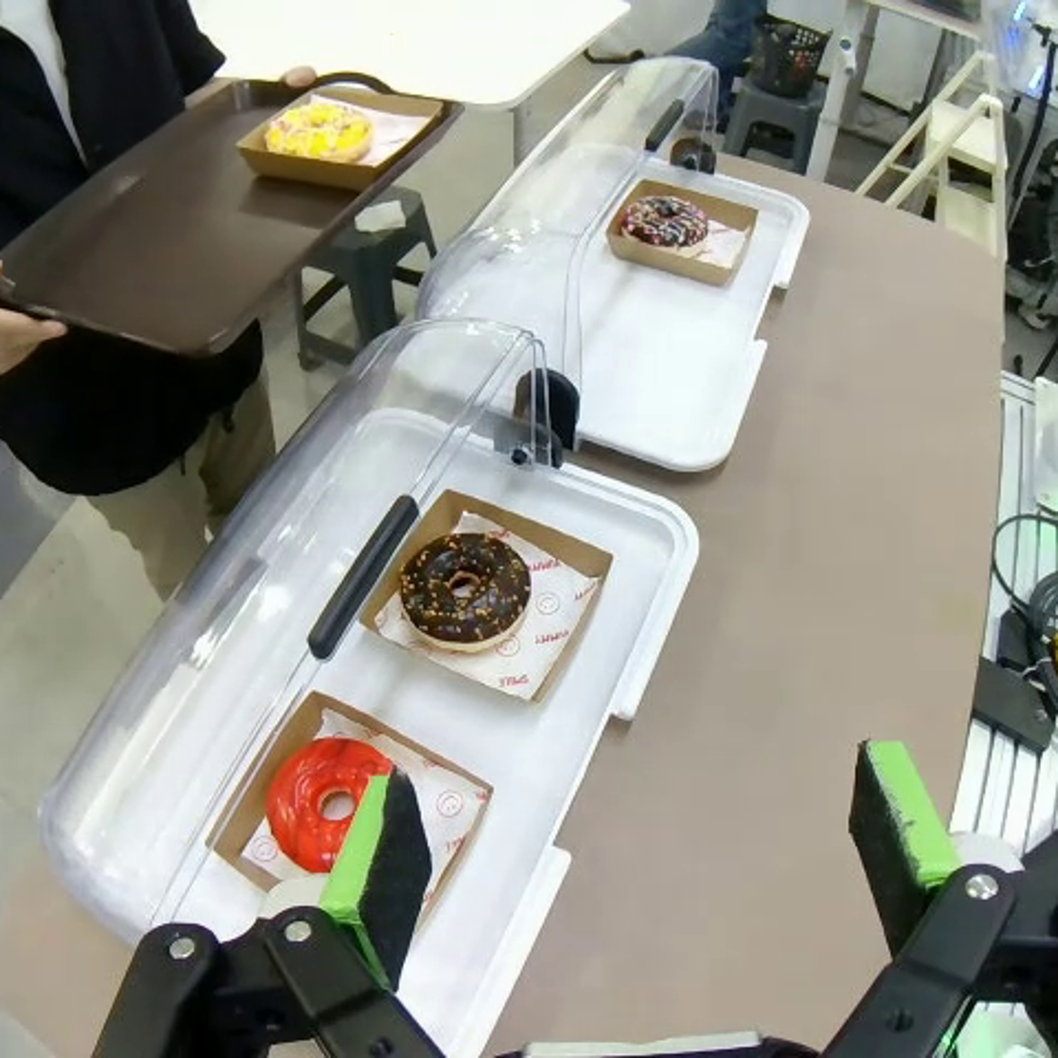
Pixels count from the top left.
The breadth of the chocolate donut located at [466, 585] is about 0.091m.
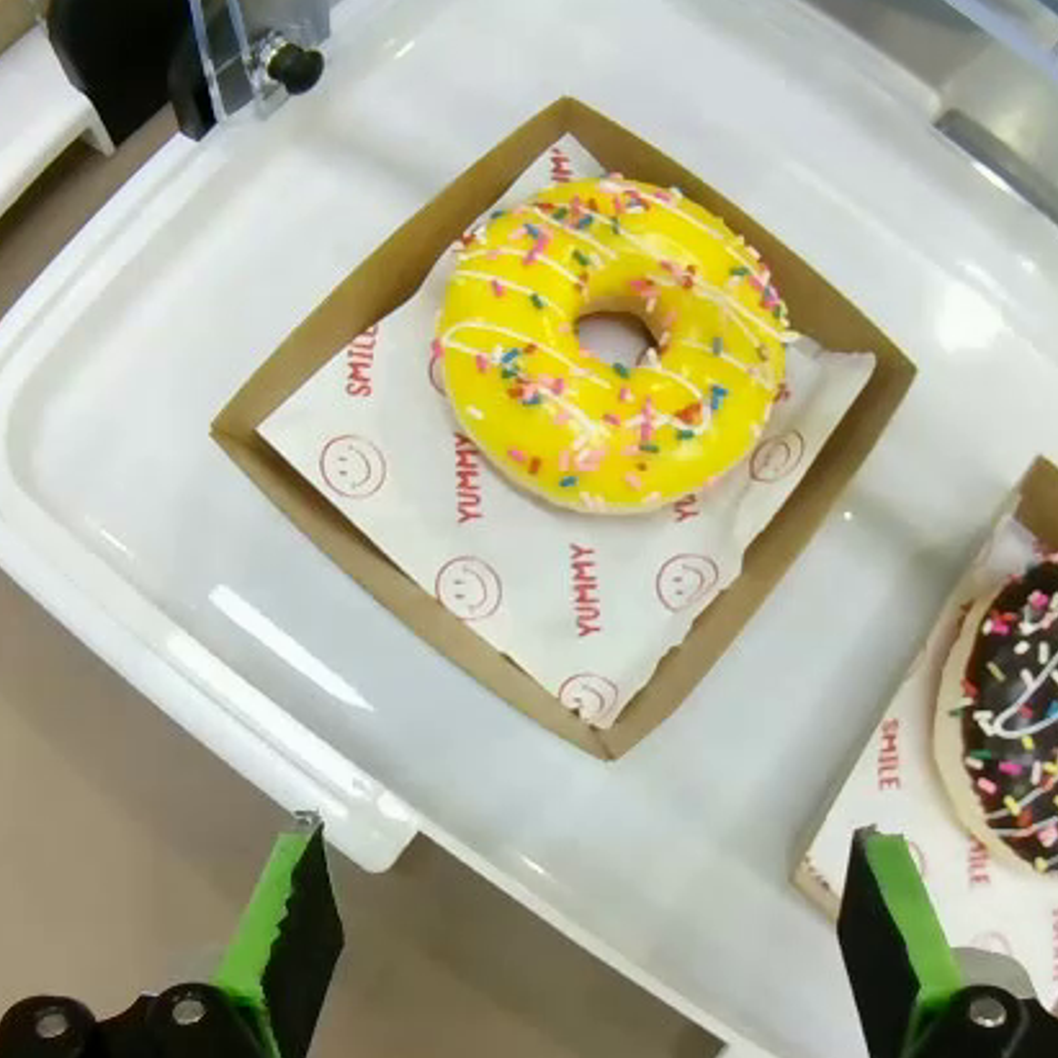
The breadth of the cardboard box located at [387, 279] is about 0.136m.
